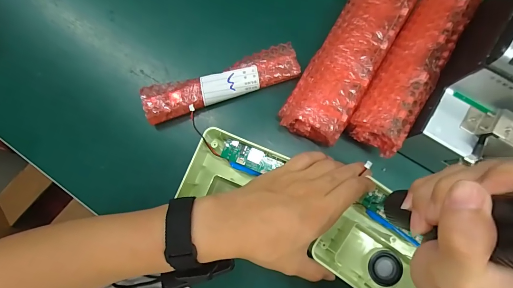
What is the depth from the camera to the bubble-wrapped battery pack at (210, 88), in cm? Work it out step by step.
Edge pixels: (142, 108), (296, 56)
True size parallel to the image plane ≈ 20.4 cm
Apparent size = √((296 − 142)² + (108 − 56)²) = 163 px
Focal length ≈ 290 px
Distance = focal length × true size ÷ apparent size = 290 × 20.4 ÷ 163 = 36.3 cm
